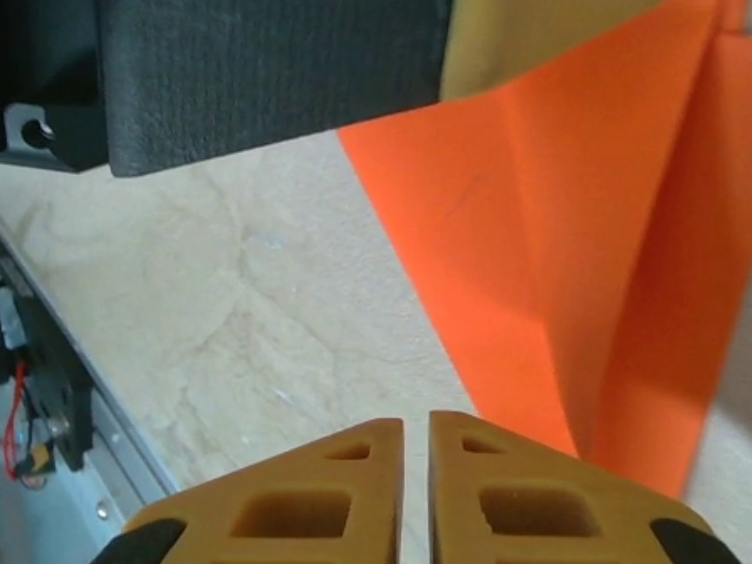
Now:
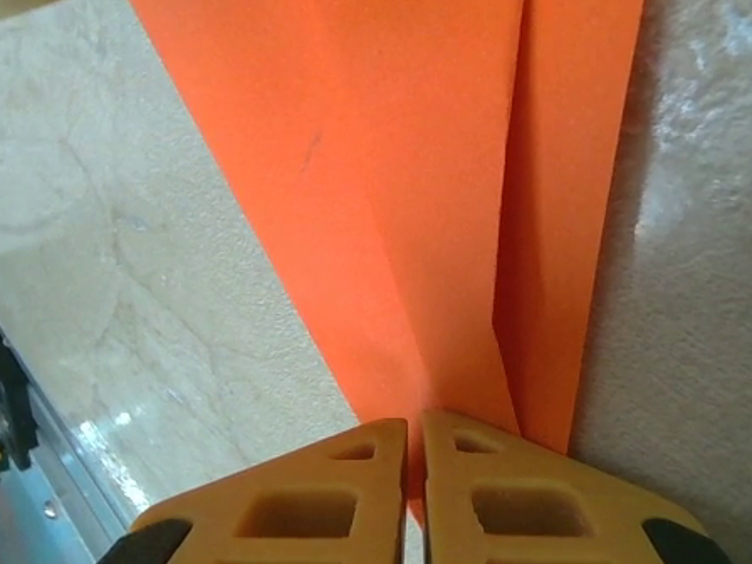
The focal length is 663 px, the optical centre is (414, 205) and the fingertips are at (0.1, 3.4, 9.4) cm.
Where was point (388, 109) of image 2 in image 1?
[555, 167]
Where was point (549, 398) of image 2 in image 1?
[678, 393]
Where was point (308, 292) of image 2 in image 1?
[444, 309]
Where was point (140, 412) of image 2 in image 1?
[236, 412]
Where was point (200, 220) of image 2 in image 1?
[347, 242]
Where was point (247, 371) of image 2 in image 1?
[375, 373]
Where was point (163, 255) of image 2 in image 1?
[298, 271]
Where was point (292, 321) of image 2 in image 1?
[431, 331]
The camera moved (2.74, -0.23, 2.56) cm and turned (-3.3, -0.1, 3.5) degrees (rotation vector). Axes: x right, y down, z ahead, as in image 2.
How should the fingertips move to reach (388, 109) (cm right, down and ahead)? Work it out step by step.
Same point in image 1: (555, 167)
Lens distortion: small
Without the rotation = (555, 167) rotated by (3.3, 0.1, -3.5) degrees = (553, 120)
Disparity in x = 553 - 388 = 165 px
Pixels from centre = 553 - 414 = 139 px
Depth = (focal length · move right - pixels from centre · move ahead) / disparity = (663 · 2.74 - 139 · 2.56) / 165 = (1816.62 - 355.84) / 165 = 1460.78 / 165 = 8.9 cm
Right of the camera = (x - centre x) · depth / focal length = (388 - 414) · 8.9 / 663 = -0.3 cm
Down from the camera = (y - centre y) · depth / focal length = (109 - 205) · 8.9 / 663 = -1.3 cm
Offset = (right, down, depth) - fingertips = (-0.3, -1.3, 8.9) - (0.1, 3.4, 9.4) = (-0.4, -4.7, -0.5) cm
Between the fingers? no
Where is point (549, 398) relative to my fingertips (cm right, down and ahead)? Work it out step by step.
Same point in image 1: (678, 393)
Lens distortion: small
Without the rotation = (678, 393) rotated by (3.3, 0.1, -3.5) degrees = (685, 336)
Disparity in x = 685 - 549 = 136 px
Pixels from centre = 685 - 414 = 271 px
Depth = (focal length · move right - pixels from centre · move ahead) / disparity = (663 · 2.74 - 271 · 2.56) / 136 = (1816.62 - 693.76) / 136 = 1122.86 / 136 = 8.3 cm
Right of the camera = (x - centre x) · depth / focal length = (549 - 414) · 8.3 / 663 = 1.7 cm
Down from the camera = (y - centre y) · depth / focal length = (398 - 205) · 8.3 / 663 = 2.4 cm
Offset = (right, down, depth) - fingertips = (1.7, 2.4, 8.3) - (0.1, 3.4, 9.4) = (1.6, -1.0, -1.1) cm
Between the fingers? maybe
